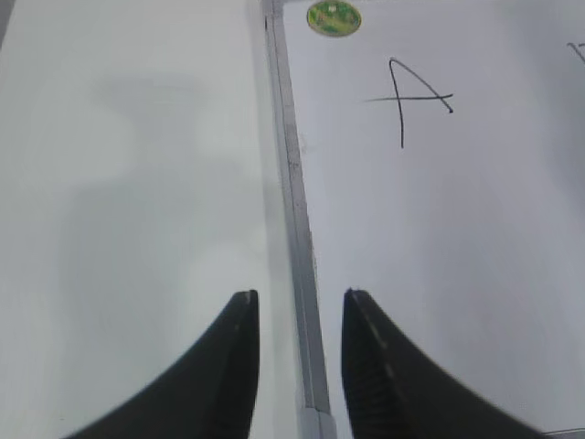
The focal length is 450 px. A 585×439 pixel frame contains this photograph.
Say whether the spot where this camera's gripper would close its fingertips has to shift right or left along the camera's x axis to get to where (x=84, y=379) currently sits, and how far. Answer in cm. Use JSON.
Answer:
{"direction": "left", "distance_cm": 15.3}

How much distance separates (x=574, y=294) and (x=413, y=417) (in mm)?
372

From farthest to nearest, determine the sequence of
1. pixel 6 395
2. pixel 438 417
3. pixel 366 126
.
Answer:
pixel 366 126
pixel 6 395
pixel 438 417

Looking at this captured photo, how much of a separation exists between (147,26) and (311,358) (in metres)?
0.375

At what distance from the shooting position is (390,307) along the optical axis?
14.07 inches

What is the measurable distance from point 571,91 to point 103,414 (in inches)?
20.24

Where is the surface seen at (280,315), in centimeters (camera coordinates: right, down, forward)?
(-1.0, 8.7, 35.3)

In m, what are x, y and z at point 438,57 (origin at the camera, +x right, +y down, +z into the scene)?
(0.153, -0.155, 0.476)

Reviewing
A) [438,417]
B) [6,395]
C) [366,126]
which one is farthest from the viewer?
[366,126]

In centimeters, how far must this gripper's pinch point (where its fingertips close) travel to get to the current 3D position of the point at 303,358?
23.0

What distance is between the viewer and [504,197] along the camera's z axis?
406mm

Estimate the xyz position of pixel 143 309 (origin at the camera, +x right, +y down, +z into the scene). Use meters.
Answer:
(-0.115, 0.082, 0.351)

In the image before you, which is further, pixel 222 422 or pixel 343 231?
pixel 343 231

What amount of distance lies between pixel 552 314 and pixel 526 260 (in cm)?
4.6

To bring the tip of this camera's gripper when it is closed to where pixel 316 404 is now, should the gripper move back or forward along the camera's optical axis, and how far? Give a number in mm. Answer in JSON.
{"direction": "forward", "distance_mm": 202}

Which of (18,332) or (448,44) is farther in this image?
(448,44)

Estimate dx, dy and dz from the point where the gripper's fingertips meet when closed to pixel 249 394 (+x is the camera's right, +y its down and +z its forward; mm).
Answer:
(-13, 9, -15)

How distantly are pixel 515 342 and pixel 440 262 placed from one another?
0.081 meters

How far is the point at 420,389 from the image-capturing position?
74mm

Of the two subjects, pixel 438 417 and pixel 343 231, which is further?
pixel 343 231

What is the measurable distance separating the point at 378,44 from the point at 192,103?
0.207 meters

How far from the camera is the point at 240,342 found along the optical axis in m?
0.090

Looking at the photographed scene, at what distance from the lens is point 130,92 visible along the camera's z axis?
442 mm

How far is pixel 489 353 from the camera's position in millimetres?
345

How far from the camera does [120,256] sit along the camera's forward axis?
36.9cm

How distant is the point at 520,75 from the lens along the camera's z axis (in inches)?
18.48

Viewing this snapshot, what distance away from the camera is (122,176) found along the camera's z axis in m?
0.401
